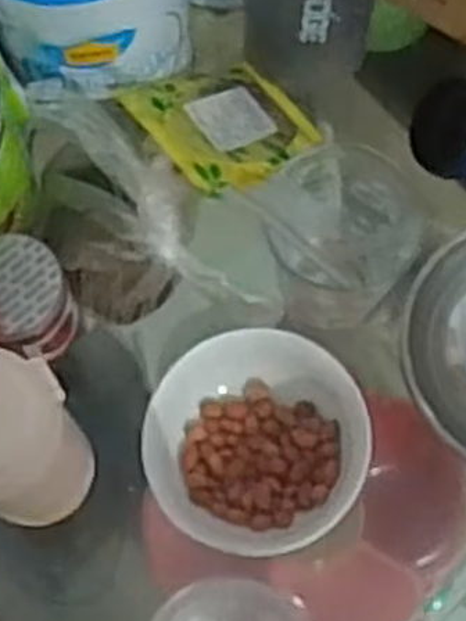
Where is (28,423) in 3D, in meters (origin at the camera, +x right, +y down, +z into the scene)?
(-0.091, 0.050, 0.508)

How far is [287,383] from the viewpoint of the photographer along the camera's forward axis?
2.188ft

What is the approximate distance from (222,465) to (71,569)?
1.270 feet

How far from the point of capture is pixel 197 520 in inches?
24.84

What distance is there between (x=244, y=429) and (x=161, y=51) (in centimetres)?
23.3

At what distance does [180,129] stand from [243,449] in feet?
0.633

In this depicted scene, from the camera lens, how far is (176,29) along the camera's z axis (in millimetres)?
665

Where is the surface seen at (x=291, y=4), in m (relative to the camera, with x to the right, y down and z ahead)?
(0.035, -0.183, 0.648)

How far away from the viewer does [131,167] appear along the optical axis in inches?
24.93

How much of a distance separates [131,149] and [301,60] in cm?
15.0

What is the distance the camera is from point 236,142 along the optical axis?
2.244ft

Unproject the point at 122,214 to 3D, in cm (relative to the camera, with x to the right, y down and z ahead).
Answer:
(-6.4, -5.6, 64.0)

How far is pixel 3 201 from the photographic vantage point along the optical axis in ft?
2.072

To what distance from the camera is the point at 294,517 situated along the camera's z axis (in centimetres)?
63.9

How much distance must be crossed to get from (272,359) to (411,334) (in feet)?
0.272

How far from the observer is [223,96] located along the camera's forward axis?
698 millimetres

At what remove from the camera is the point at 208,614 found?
547 mm
